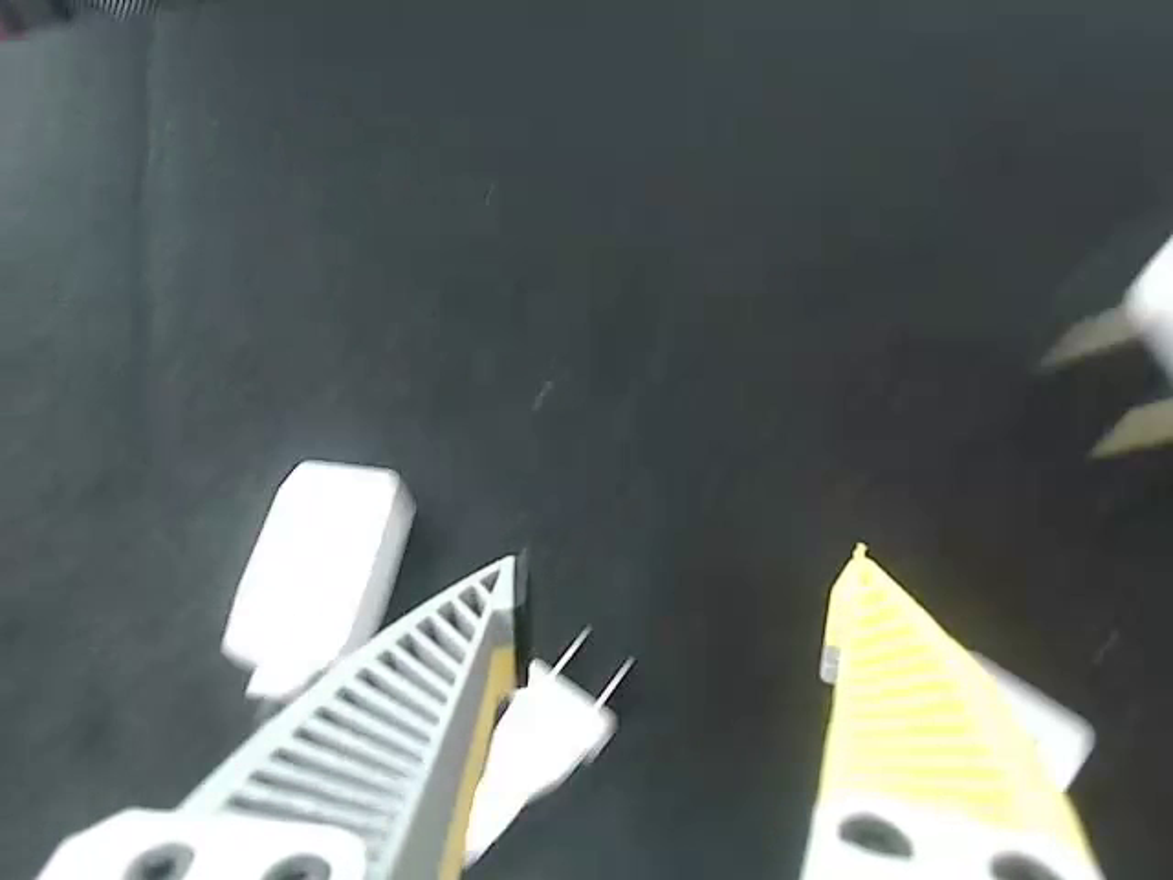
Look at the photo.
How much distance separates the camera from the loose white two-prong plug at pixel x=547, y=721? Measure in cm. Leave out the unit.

19.6

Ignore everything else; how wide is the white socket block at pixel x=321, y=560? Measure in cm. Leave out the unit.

3.6

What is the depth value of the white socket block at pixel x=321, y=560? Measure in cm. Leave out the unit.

20.6

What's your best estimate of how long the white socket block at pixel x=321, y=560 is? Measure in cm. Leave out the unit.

6.0

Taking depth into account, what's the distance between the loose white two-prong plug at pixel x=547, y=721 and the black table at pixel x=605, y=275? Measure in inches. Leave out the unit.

5.6

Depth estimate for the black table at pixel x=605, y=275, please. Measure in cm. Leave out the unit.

27.1

